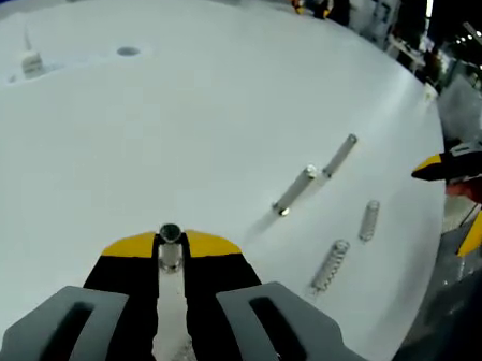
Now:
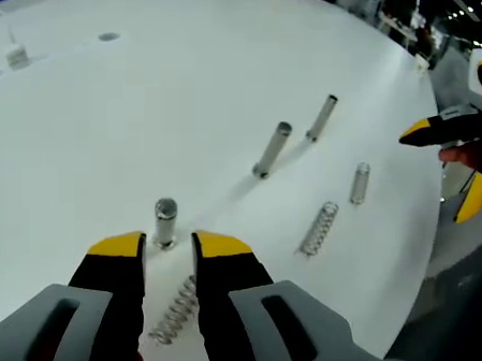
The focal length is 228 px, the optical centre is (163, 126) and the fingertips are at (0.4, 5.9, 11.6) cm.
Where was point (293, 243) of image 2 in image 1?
[306, 278]
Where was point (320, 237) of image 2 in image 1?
[330, 274]
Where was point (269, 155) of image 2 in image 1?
[291, 194]
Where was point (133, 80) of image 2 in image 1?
[153, 100]
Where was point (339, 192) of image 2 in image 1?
[350, 229]
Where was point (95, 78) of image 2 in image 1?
[113, 95]
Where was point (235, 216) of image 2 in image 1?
[254, 250]
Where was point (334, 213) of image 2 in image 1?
[345, 250]
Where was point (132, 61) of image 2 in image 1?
[152, 79]
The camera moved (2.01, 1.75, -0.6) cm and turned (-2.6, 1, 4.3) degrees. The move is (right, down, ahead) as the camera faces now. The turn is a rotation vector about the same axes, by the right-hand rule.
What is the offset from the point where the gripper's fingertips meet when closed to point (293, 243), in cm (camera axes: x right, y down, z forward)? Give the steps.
Same point in image 1: (306, 278)
Lens distortion: too large to triangulate
Estimated depth ≈ 14.0 cm
Right of the camera ≈ 10.2 cm
Down from the camera ≈ 9.1 cm
From the fingertips = (right, down, depth) − fingertips = (10.2, 9.1, 14.0) − (0.4, 5.9, 11.6) = (9.8, 3.2, 2.4) cm
Between the fingers? no
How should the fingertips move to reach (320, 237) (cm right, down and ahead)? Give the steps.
Same point in image 1: (330, 274)
Lens distortion: too large to triangulate
Estimated depth ≈ 13.4 cm
Right of the camera ≈ 12.5 cm
Down from the camera ≈ 8.9 cm
From the fingertips = (right, down, depth) − fingertips = (12.5, 8.9, 13.4) − (0.4, 5.9, 11.6) = (12.1, 3.0, 1.8) cm
Between the fingers? no
